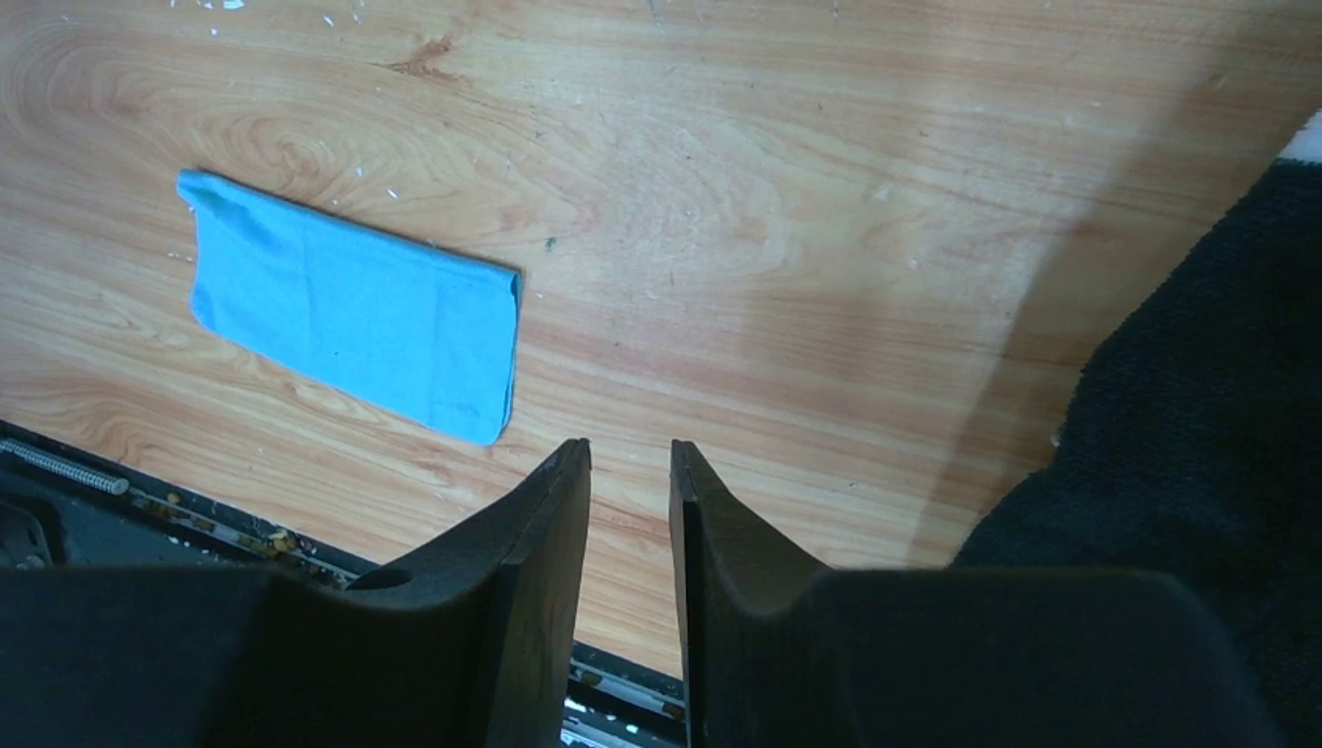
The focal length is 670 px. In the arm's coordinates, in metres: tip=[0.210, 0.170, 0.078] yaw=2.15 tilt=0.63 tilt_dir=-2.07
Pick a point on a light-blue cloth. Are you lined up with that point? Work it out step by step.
Light-blue cloth: pixel (382, 315)
Going straight down, the gripper lands at: (704, 372)
Gap right in the image: about -0.117 m
Gap up in the image: about 0.009 m
Image right, in the arm's axes = (cos(yaw), sin(yaw)) = (cos(2.15), sin(2.15)) = (-0.547, 0.837)
Image up, in the arm's axes = (-sin(yaw), cos(yaw)) = (-0.837, -0.547)
Move = gap right * image right + gap up * image up = -0.117 * (-0.547, 0.837) + 0.009 * (-0.837, -0.547) = (0.056, -0.103) m
New position = tip + move = (0.210, 0.170) + (0.056, -0.103) = (0.266, 0.067) m
Length of the move = sqrt(0.056^2 + (-0.103)^2) = 0.117 m
Lined up (within 0.02 m)? 0.117 >= 0.02, so no
